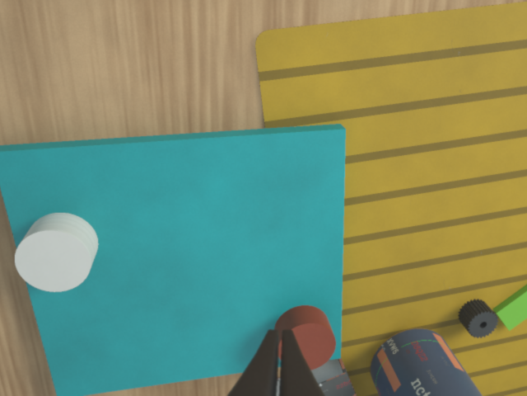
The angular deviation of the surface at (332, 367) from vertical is 0 degrees.
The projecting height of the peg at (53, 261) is 0.9 in.
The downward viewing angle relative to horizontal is 66 degrees.
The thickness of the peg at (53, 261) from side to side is 1.5 in.
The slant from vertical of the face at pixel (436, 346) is 0 degrees.
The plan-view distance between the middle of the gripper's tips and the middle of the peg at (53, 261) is 4.7 in.
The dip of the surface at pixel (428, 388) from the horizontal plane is 90 degrees.
